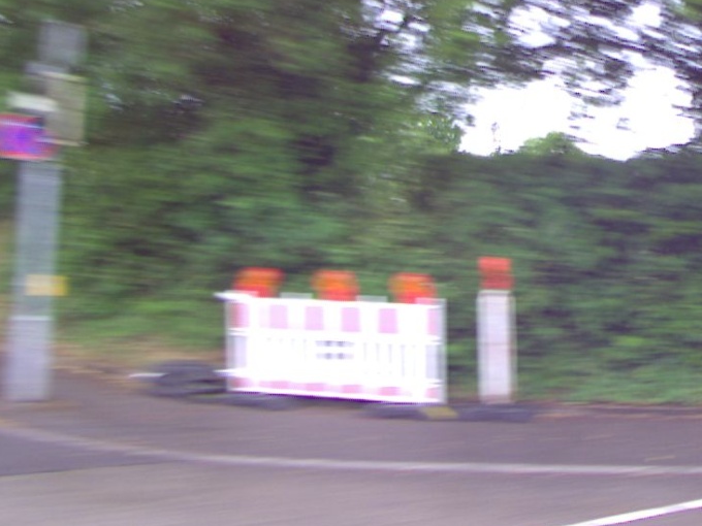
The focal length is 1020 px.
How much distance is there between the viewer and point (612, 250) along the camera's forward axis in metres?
10.9

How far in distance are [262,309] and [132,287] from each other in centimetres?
410

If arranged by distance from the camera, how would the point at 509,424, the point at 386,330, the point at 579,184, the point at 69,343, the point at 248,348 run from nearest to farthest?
the point at 509,424 → the point at 386,330 → the point at 579,184 → the point at 248,348 → the point at 69,343

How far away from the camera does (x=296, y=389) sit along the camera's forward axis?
10548mm

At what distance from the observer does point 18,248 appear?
14974 mm

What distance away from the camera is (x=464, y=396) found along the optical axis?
10.1 m

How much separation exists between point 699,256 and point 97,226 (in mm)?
7661

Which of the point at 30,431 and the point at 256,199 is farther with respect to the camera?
the point at 256,199

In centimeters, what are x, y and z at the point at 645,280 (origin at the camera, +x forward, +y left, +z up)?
(1026, -302, -17)

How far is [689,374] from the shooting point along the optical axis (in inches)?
384

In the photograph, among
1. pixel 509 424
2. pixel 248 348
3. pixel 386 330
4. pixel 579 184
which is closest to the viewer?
pixel 509 424

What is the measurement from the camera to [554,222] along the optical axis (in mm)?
10207

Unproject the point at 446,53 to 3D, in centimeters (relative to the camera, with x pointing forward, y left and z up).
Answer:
(1045, -97, 205)

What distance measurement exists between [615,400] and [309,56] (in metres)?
5.00

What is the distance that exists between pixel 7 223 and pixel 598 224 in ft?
31.5

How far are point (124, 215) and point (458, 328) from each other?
4.75m

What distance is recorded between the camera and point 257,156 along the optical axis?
12.1 metres

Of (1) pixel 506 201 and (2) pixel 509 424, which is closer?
(2) pixel 509 424

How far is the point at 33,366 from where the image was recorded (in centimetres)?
1266

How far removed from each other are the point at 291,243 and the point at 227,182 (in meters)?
1.05

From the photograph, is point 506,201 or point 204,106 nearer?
point 506,201

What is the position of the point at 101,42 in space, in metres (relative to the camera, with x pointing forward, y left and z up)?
(13.58, 2.93, 2.58)

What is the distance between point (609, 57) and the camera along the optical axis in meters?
12.5
